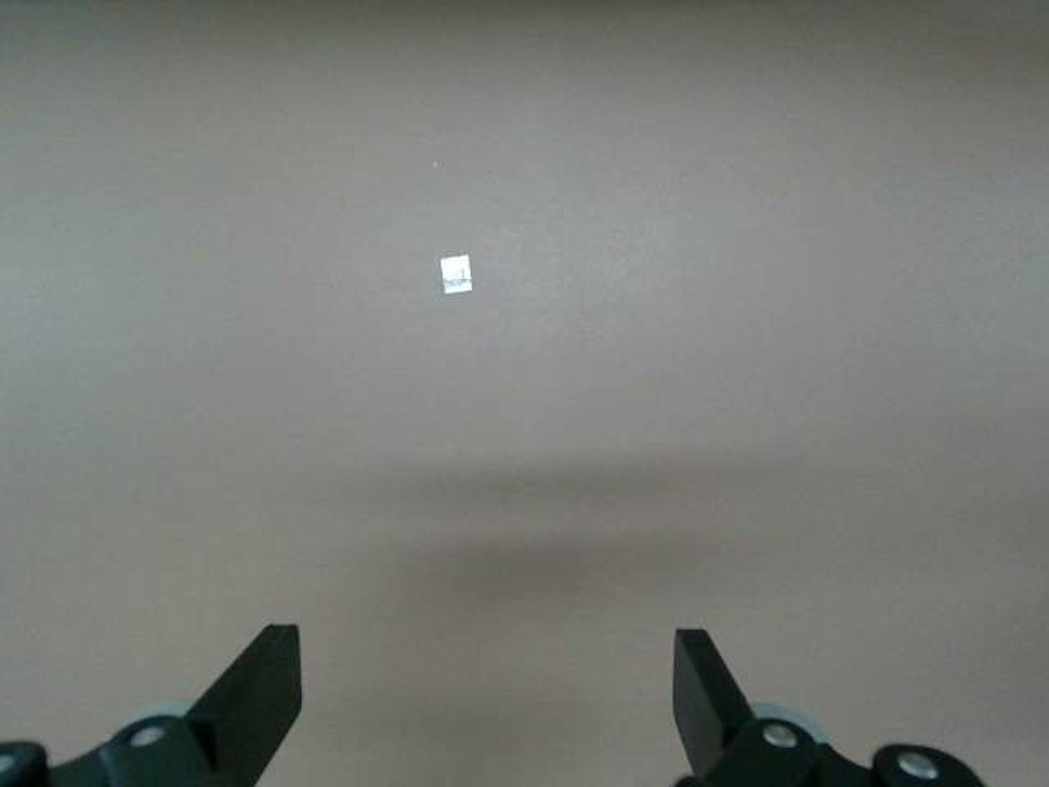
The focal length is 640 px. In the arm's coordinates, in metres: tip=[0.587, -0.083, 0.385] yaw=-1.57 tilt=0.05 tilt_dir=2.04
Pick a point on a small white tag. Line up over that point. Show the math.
Small white tag: at (456, 277)
Going straight down, the gripper lands at: (539, 422)
Offset right in the image ≈ -0.068 m
Offset up in the image ≈ 0.124 m
Image right, in the arm's axes = (cos(yaw), sin(yaw)) = (cos(-1.57), sin(-1.57)) = (0.001, -1.000)
Image up, in the arm's axes = (-sin(yaw), cos(yaw)) = (1.000, 0.001)
Move = offset right × image right + offset up × image up = -0.068 × (0.001, -1.000) + 0.124 × (1.000, 0.001) = (0.124, 0.068) m
Goal = tip + move = (0.587, -0.083) + (0.124, 0.068) = (0.711, -0.015) m
Length of the move = √(0.124² + 0.068²) = 0.141 m
Lined up before moving (within 0.02 m)? 0.141 ≥ 0.02, so no
